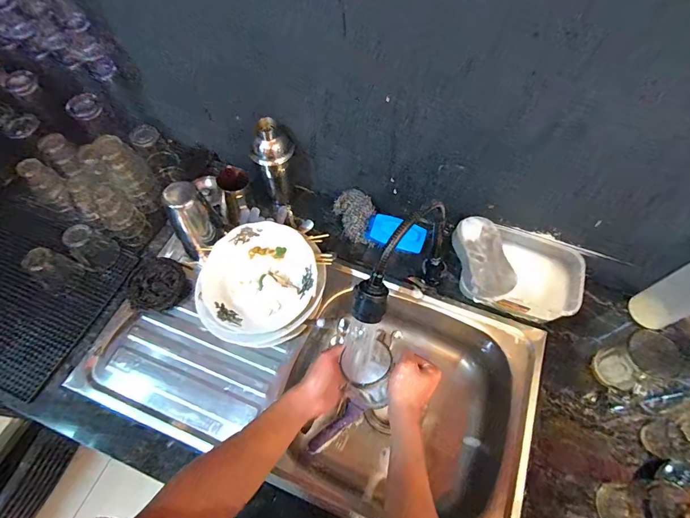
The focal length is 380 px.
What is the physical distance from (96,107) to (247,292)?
48.0 centimetres

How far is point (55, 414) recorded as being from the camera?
24.11 inches

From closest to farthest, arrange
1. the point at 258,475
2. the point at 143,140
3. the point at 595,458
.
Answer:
the point at 258,475, the point at 595,458, the point at 143,140

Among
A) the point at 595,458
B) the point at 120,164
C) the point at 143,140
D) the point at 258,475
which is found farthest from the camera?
the point at 143,140

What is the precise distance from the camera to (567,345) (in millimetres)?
678

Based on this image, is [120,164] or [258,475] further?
[120,164]

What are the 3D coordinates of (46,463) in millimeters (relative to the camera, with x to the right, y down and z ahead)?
(-929, 638, 1173)

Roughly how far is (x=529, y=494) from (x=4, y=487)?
1.393m

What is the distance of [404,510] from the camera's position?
1.398ft

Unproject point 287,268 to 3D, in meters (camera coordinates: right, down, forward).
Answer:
(-0.096, 0.017, 0.628)

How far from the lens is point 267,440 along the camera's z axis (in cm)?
49.8

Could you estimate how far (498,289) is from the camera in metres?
0.602

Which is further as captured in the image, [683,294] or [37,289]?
[37,289]

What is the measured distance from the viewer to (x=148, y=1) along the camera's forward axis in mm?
674

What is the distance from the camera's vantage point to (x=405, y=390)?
0.525 meters

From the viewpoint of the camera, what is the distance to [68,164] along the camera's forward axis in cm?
75.2

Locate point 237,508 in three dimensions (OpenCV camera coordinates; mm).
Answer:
(-126, 294, 443)

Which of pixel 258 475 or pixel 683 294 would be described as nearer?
pixel 258 475

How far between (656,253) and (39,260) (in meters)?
1.087

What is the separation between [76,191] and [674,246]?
1034 millimetres

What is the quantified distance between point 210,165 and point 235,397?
530 mm

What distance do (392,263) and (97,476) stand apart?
1338 mm

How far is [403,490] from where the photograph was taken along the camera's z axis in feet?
1.449
